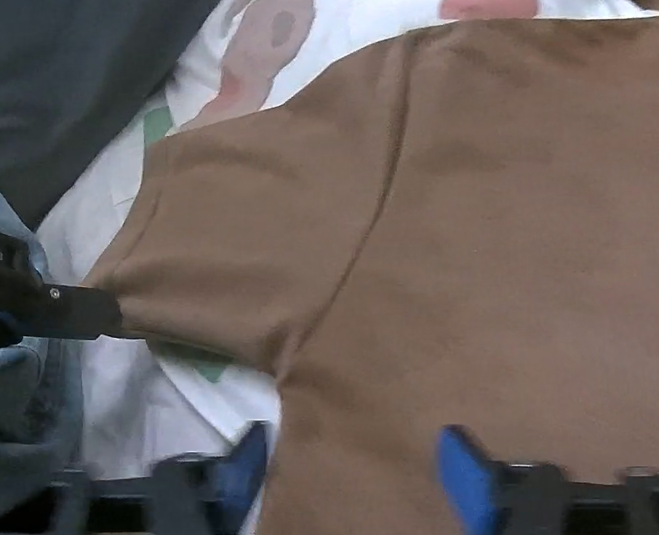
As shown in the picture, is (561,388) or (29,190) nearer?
(561,388)

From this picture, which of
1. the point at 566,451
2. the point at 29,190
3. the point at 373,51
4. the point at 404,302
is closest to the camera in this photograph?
the point at 566,451

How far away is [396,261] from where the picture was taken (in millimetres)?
260

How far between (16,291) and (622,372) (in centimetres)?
23.0

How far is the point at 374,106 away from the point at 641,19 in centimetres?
20.8

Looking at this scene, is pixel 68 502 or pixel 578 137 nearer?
pixel 68 502

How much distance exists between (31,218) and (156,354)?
0.833 feet

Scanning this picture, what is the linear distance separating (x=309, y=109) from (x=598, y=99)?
186 mm

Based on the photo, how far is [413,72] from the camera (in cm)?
32.5

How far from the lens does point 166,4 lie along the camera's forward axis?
418 millimetres

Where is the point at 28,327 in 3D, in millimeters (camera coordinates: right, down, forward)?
(-95, 17, 148)

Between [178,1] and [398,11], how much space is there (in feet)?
0.66

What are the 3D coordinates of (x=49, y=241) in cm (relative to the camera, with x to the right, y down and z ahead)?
(-23.8, -2.5, 40.9)

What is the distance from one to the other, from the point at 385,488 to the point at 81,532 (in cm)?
15.9

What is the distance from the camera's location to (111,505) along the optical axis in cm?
7.4

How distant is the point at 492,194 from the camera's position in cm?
27.1

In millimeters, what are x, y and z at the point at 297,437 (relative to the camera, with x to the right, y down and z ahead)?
(-14, 73, 221)

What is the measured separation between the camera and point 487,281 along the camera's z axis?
245 mm

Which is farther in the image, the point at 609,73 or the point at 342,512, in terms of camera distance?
the point at 609,73

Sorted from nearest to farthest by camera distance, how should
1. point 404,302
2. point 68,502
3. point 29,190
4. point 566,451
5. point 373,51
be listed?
point 68,502, point 566,451, point 404,302, point 373,51, point 29,190

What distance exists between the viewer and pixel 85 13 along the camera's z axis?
0.39 metres

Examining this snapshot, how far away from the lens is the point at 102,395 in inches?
10.43

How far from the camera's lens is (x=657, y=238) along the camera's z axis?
0.760ft
